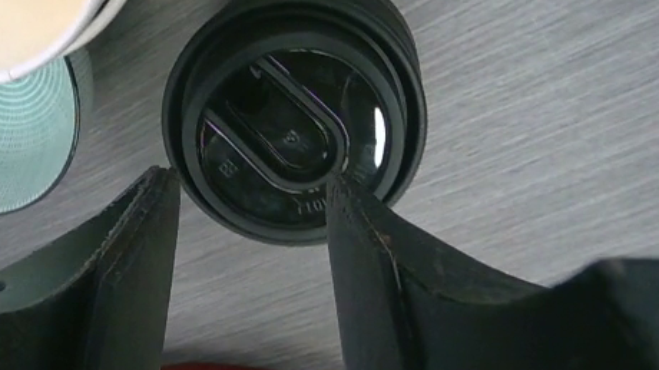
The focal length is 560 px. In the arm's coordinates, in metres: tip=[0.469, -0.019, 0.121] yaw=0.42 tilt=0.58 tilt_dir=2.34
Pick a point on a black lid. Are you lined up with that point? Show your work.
Black lid: at (295, 89)
Spot straight below the gripper: (275, 132)
Gap right in the picture ~ 0.007 m
Gap up in the picture ~ 0.015 m
Picture right, in the arm's axes = (cos(yaw), sin(yaw)) = (cos(0.42), sin(0.42)) = (0.913, 0.408)
Picture up, in the arm's axes = (-sin(yaw), cos(yaw)) = (-0.408, 0.913)
Move = gap right * picture right + gap up * picture up = 0.007 * (0.913, 0.408) + 0.015 * (-0.408, 0.913) = (0.000, 0.017) m
Target = tip + move = (0.469, -0.019) + (0.000, 0.017) = (0.469, -0.002) m
Distance to move = sqrt(0.000**2 + 0.017**2) = 0.017 m
Lined up (within 0.02 m)? 0.017 < 0.02, so yes
